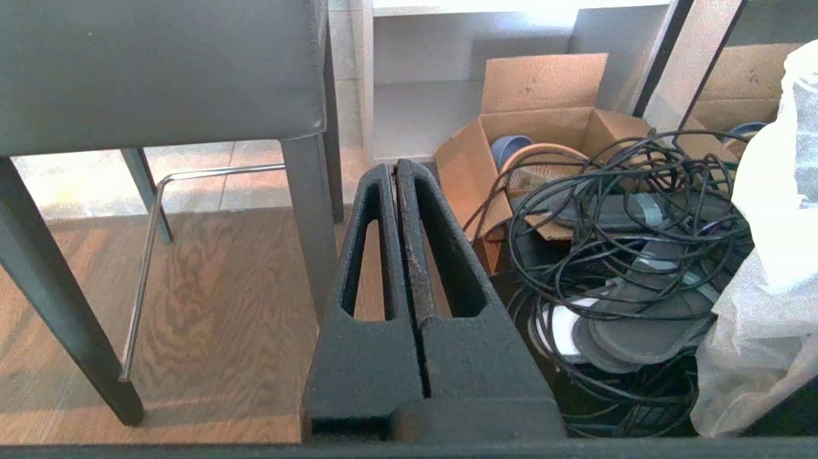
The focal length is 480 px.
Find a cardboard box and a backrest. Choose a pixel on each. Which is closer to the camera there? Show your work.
Cardboard box: at (540, 89), depth ≈ 95.5 cm
Backrest: at (84, 37), depth ≈ 36.6 cm
Depths: 36.6 < 95.5
Answer: backrest
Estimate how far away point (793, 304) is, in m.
0.44
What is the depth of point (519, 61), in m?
0.92
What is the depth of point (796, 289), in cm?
43.2
